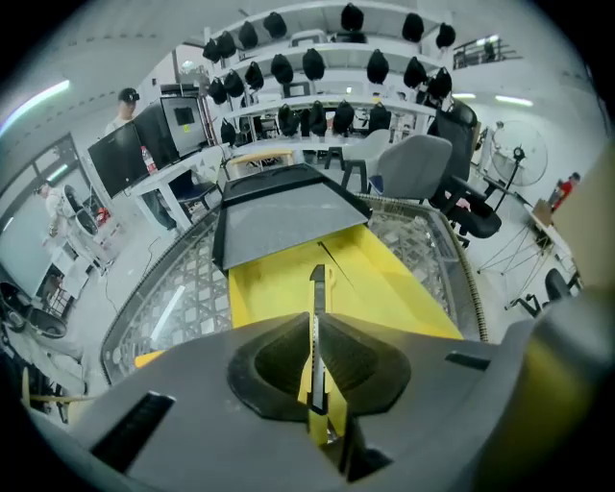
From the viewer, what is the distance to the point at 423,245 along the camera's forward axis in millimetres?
249

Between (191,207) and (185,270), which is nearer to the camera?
(185,270)

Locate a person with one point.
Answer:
[126, 105]

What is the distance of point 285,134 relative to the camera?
1023mm

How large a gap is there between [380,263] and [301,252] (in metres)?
0.120

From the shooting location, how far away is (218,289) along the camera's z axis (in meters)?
0.211

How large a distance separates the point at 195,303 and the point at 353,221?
0.917ft

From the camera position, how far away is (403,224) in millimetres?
296

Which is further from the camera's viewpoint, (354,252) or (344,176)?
(344,176)

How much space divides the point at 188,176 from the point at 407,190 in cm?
197.3

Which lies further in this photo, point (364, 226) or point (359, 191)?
point (359, 191)

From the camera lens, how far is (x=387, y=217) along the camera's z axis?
31.4cm

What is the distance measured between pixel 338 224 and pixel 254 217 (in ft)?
0.420

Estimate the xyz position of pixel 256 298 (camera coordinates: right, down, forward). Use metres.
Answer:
(-0.073, 0.074, 0.183)

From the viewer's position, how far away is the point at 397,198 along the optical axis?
834mm

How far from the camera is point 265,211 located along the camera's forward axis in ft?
0.729

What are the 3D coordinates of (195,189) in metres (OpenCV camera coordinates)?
(-1.139, -0.540, 1.179)

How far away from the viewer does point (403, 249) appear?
9.81 inches
